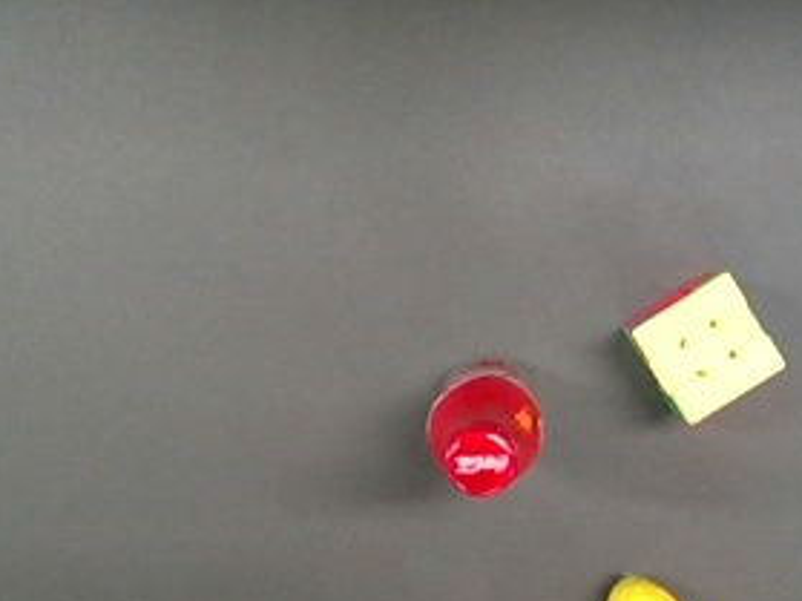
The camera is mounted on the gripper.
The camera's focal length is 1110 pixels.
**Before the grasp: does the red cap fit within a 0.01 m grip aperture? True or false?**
false

